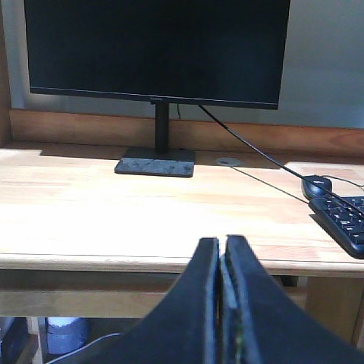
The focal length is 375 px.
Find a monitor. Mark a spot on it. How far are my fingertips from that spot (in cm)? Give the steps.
Where the fingertips would meet: at (222, 262), depth ~ 12.0 cm
Monitor: at (157, 49), depth ~ 80.3 cm
Forward = object depth - fingertip depth = 80.3 - 12.0 = 68.3 cm
Right of the fingertips ~ -13.8 cm
Down from the fingertips ~ -28.5 cm
Total distance = sqrt(forward**2 + right**2 + down**2) = sqrt(68.3**2 + (-13.8)**2 + (-28.5)**2) = 75.3 cm
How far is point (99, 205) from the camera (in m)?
0.693
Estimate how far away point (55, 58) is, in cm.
81.2
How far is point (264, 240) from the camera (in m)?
0.628
